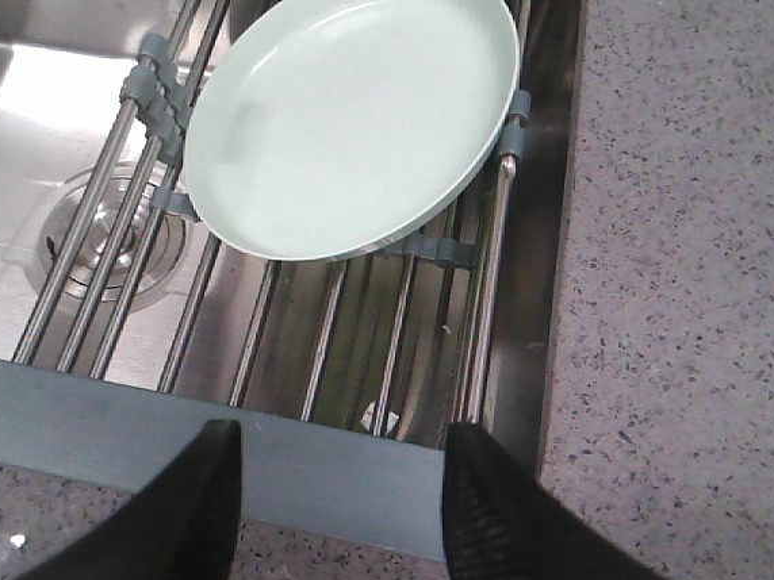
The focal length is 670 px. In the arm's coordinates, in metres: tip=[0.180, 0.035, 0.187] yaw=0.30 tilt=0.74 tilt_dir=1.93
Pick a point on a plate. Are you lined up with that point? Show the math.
Plate: at (349, 115)
Spot straight below the gripper: (354, 505)
Gap right in the picture: about -0.005 m
Gap up in the picture: about 0.212 m
Picture right, in the arm's axes = (cos(yaw), sin(yaw)) = (cos(0.30), sin(0.30)) = (0.955, 0.296)
Picture up, in the arm's axes = (-sin(yaw), cos(yaw)) = (-0.296, 0.955)
Move = gap right * picture right + gap up * picture up = -0.005 * (0.955, 0.296) + 0.212 * (-0.296, 0.955) = (-0.068, 0.201) m
Target = tip + move = (0.180, 0.035) + (-0.068, 0.201) = (0.112, 0.236) m
Distance to move = sqrt((-0.068)^2 + 0.201^2) = 0.212 m
Lined up (within 0.02 m)? 0.212 >= 0.02, so no
